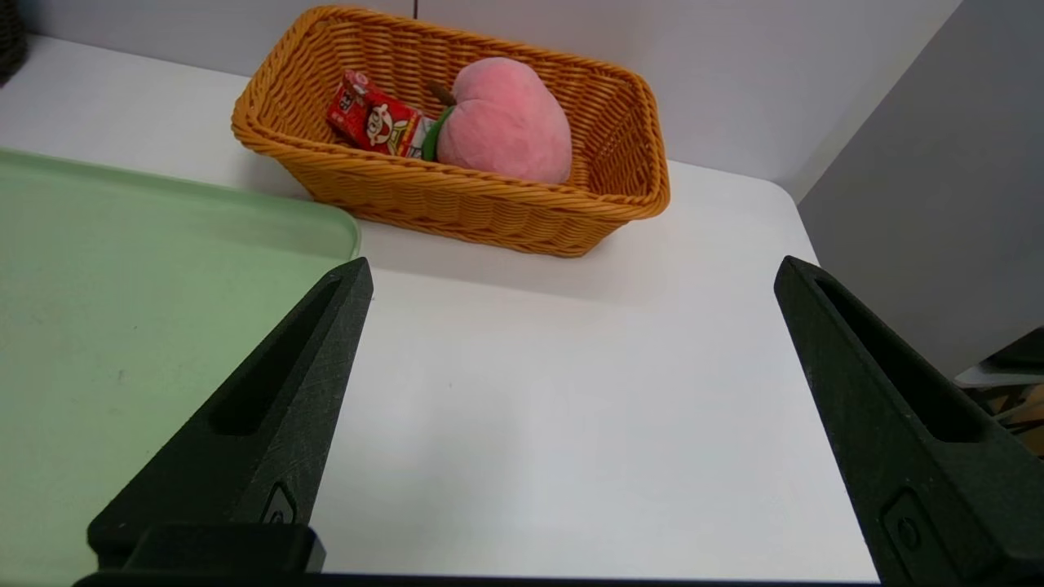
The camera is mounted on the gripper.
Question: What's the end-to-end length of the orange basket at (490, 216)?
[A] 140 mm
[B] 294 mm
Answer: B

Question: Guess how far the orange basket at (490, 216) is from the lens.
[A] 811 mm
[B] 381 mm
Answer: B

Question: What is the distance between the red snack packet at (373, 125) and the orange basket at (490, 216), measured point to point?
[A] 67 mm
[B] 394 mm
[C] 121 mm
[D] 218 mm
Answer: C

